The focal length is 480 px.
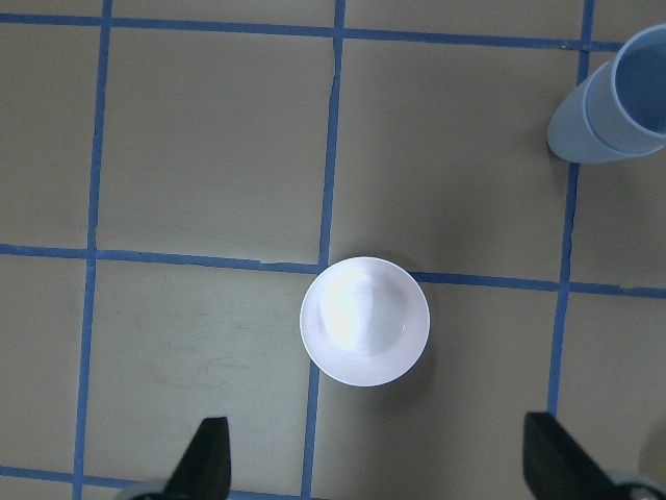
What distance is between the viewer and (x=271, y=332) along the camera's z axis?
1.623 feet

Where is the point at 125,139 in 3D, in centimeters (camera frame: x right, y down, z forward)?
(-21.6, -11.6, 49.6)

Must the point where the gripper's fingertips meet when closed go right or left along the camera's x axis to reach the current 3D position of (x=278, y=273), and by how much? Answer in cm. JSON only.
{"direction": "left", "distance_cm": 7.1}

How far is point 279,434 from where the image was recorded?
0.497 m

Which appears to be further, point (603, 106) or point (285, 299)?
point (285, 299)

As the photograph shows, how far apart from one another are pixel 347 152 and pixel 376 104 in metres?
0.056

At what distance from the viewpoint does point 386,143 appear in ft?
1.591

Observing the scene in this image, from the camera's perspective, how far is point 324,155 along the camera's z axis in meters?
0.488

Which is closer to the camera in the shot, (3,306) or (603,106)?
(603,106)

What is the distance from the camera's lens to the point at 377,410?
49.2 cm

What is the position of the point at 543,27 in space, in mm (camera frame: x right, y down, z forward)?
(205, -221, 475)

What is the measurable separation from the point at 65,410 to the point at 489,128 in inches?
20.69

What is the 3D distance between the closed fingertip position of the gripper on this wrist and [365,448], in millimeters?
363

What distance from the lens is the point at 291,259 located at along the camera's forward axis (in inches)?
19.37

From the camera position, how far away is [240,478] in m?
0.500

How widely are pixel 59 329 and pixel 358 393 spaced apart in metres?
0.318

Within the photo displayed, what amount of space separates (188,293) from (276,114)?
0.669 feet

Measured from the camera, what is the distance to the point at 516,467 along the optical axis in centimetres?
48.7

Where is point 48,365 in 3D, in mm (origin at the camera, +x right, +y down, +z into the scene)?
(-302, 119, 506)

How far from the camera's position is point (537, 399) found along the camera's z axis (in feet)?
1.589

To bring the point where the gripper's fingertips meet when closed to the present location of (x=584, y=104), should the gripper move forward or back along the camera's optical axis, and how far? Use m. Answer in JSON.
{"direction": "forward", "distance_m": 0.214}

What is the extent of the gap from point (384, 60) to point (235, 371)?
1.145 ft

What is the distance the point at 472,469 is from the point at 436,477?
38 mm

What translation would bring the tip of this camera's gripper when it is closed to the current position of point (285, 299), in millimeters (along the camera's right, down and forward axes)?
(-64, -9, 333)
